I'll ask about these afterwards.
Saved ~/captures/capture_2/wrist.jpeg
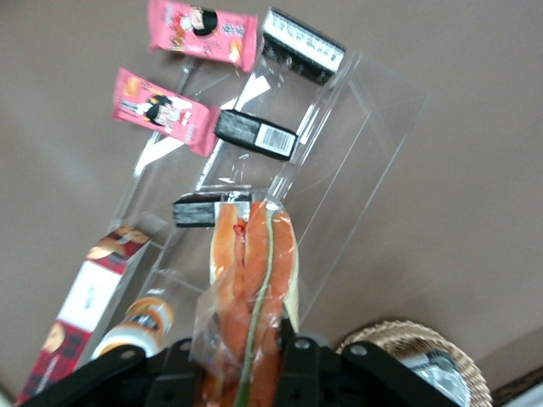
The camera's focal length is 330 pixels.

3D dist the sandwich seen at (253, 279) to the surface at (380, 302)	15.1 in.
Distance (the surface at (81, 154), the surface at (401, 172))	17.0 in.
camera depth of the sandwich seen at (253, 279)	5.9 in.
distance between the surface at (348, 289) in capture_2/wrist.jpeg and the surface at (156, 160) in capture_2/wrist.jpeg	12.8 in.
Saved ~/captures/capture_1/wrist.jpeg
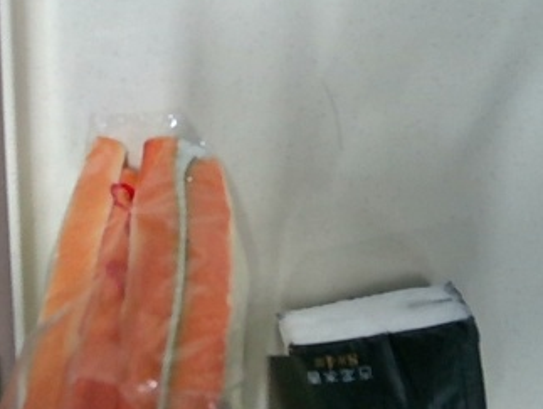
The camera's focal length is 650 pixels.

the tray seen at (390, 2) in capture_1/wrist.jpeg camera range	7.2 in.
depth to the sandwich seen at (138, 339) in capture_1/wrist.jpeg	5.6 in.
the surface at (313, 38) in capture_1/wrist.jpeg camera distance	7.2 in.
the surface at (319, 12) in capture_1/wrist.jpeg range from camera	7.1 in.
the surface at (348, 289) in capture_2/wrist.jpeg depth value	18.6 in.
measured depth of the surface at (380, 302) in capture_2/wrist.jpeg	18.8 in.
